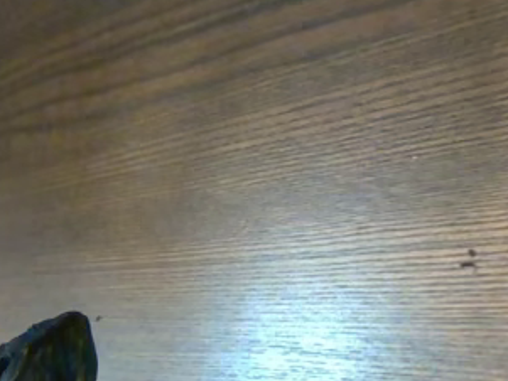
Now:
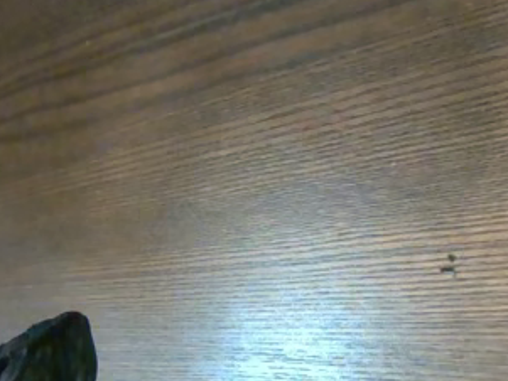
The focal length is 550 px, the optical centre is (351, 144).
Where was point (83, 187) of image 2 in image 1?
[102, 178]
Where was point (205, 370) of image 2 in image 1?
[221, 361]
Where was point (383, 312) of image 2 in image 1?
[402, 307]
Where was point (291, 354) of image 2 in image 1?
[307, 348]
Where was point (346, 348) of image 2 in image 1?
[363, 342]
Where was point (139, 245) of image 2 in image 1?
[157, 236]
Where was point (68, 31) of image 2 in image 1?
[88, 22]
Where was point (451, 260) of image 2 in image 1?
[471, 255]
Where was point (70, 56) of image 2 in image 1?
[90, 47]
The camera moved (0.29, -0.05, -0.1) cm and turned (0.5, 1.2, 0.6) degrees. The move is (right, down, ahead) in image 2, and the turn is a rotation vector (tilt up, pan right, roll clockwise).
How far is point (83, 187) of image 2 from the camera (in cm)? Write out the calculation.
Same point in image 1: (102, 178)
Lens distortion: small
With the camera's turn undone = (102, 178) rotated by (-0.5, -1.2, -0.6) degrees = (88, 186)
Parallax in x = 88 − 83 = 5 px, too small to triangulate
Depth ≈ 24.3 cm
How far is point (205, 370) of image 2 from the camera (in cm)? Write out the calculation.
Same point in image 1: (221, 361)
Lens distortion: small
With the camera's turn undone = (221, 361) rotated by (-0.5, -1.2, -0.6) degrees = (211, 369)
Parallax in x = 211 − 205 = 6 px, too small to triangulate
Depth ≈ 23.7 cm
